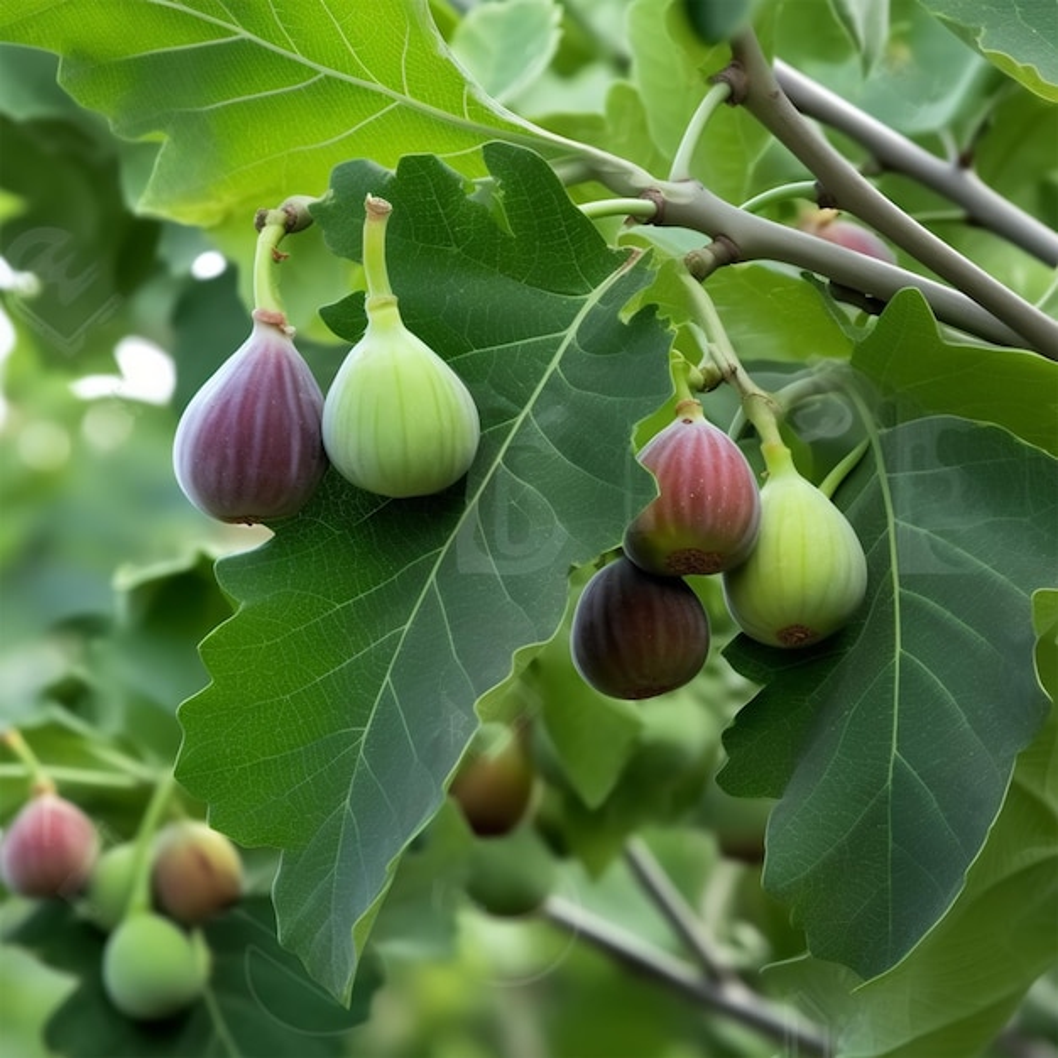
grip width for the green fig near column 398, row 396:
39 millimeters
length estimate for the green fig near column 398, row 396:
81 millimeters
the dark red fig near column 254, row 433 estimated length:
57 millimeters
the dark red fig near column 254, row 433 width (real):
40 millimeters
